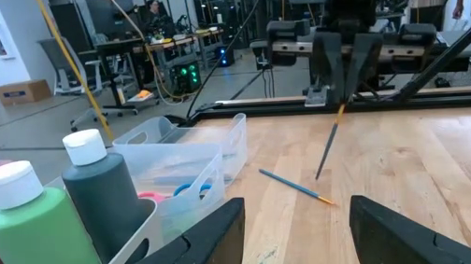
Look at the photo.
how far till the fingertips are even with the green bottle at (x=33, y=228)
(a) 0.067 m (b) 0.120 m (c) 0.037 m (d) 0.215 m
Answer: a
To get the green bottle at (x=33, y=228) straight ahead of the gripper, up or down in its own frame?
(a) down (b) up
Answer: a
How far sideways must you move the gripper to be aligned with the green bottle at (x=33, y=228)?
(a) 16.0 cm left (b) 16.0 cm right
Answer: a
